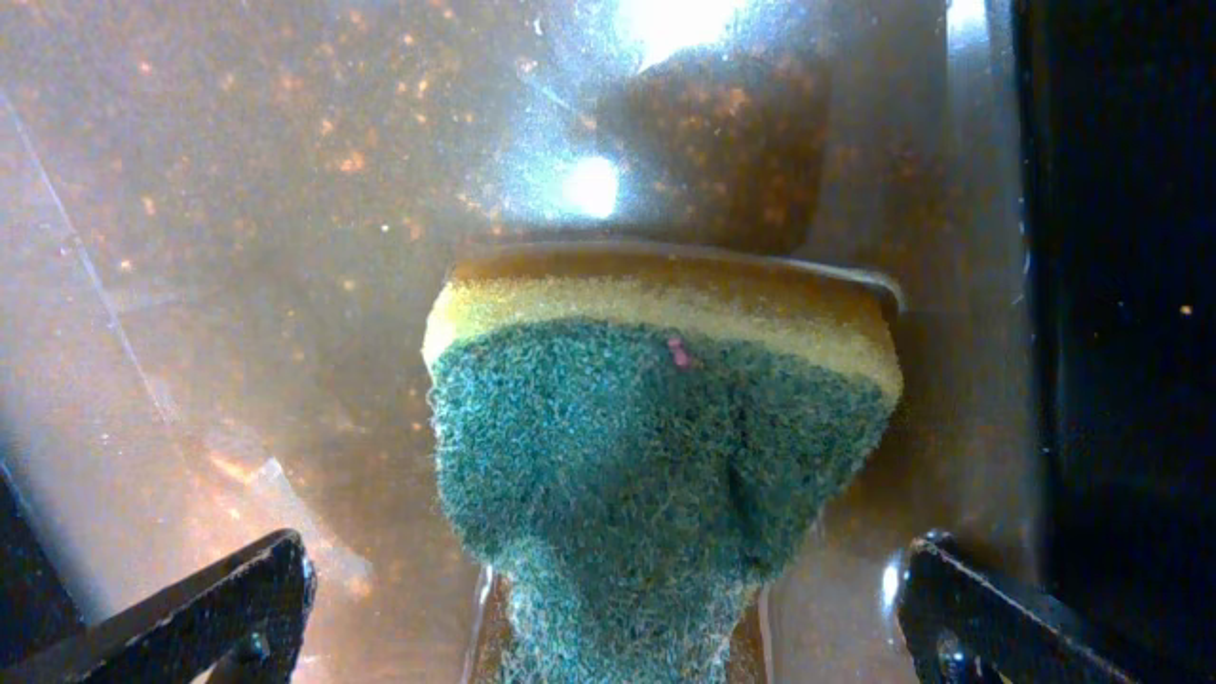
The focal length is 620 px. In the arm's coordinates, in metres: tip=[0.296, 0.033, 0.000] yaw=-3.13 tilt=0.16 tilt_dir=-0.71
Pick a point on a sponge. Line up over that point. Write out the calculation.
Sponge: at (665, 396)
Going straight down, the gripper lands at: (601, 565)
Gap right in the image ≈ 0.008 m
Gap up in the image ≈ 0.033 m
Image right, in the arm's axes = (cos(yaw), sin(yaw)) = (cos(-3.13), sin(-3.13)) = (-1.000, -0.012)
Image up, in the arm's axes = (-sin(yaw), cos(yaw)) = (0.012, -1.000)
Move = gap right * image right + gap up * image up = 0.008 * (-1.000, -0.012) + 0.033 * (0.012, -1.000) = (-0.008, -0.033) m
New position = tip + move = (0.296, 0.033) + (-0.008, -0.033) = (0.288, 0.000) m
Length of the move = sqrt((-0.008)^2 + (-0.033)^2) = 0.034 m
Lined up before the move (within 0.02 m)? 0.034 >= 0.02, so no
